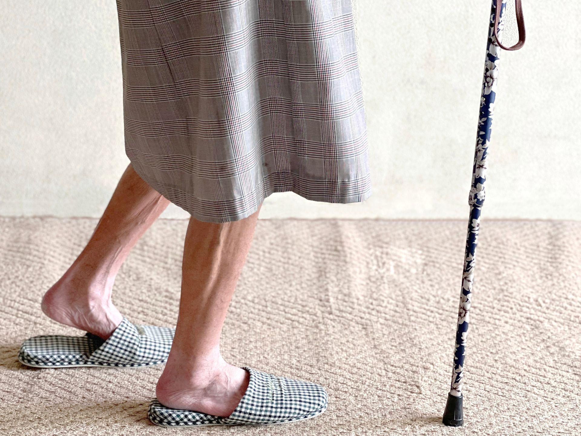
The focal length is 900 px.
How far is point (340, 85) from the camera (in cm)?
110.5
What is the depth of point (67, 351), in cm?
139.9
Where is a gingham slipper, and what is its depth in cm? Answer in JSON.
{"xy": [254, 404], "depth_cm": 127.2}
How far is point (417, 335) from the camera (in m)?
1.531
